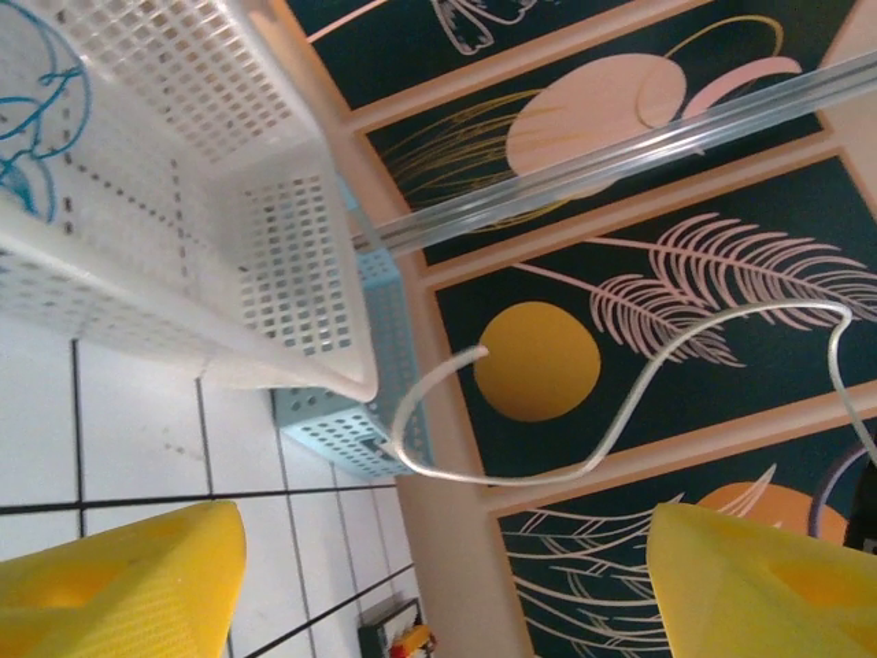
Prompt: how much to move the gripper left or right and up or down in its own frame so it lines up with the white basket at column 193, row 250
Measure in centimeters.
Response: Move 18.9 centimeters to the left and 5.5 centimeters down.

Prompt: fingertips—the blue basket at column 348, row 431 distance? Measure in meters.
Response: 0.389 meters away.

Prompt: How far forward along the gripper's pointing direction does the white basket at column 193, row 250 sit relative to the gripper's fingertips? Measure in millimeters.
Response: Roughly 328 millimeters ahead of the tips.

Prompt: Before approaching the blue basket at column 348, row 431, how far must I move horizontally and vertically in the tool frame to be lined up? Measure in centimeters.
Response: The in-plane displacement from the gripper axis to the blue basket at column 348, row 431 amounts to 7.9 centimeters to the left and 21.4 centimeters down.

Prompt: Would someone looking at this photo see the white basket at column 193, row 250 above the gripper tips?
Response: Yes.

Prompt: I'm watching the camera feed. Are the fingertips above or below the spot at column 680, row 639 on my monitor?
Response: In the picture, the fingertips are above the spot at column 680, row 639.

